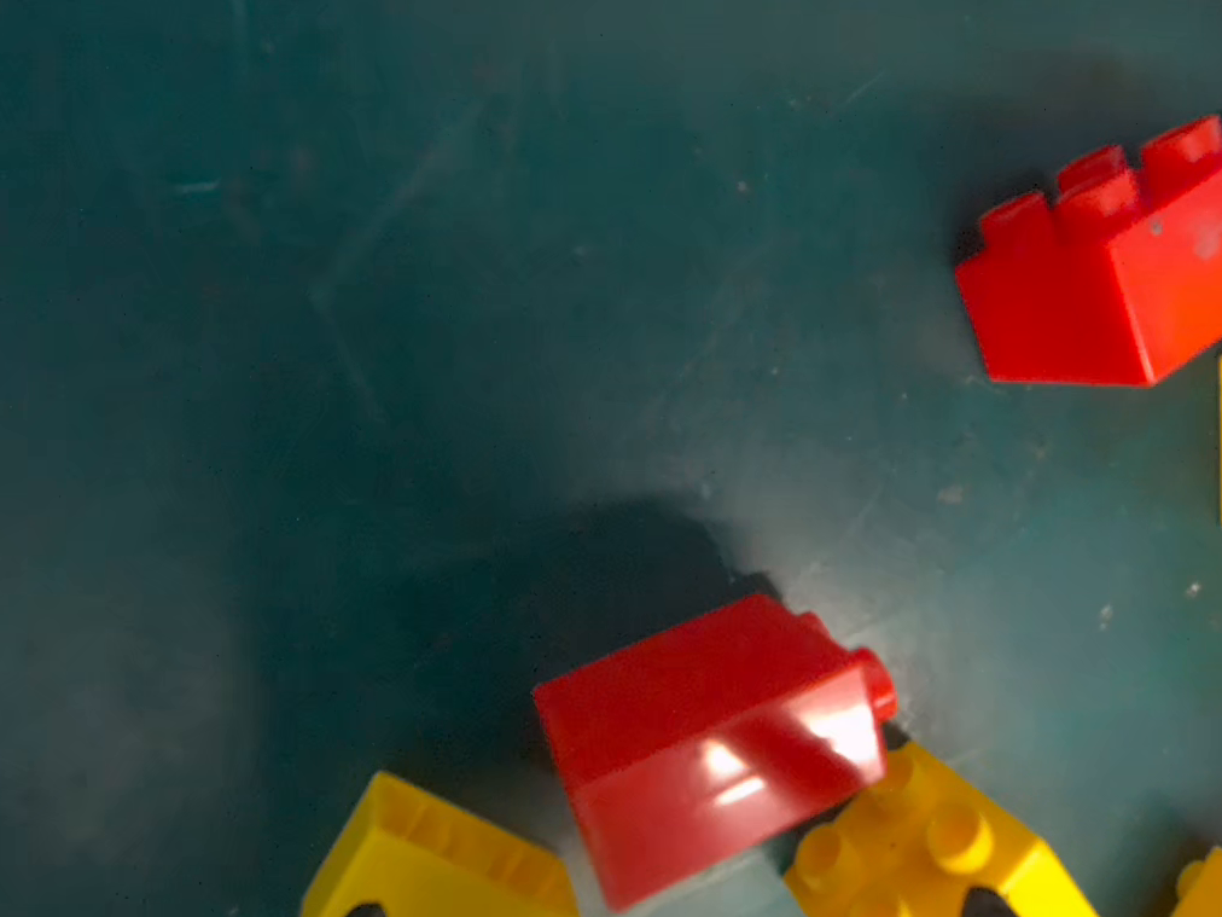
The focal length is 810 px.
Input: Across, is the dark red lego seen at <706, 743> bigger than 2 inches? Write 1 for yes and 0 for no.
Output: 0
Input: What's the z-distance of the yellow lego seen at <441, 912> from the camera? Round it. Tell me briefly.
Output: Approximately 4 inches.
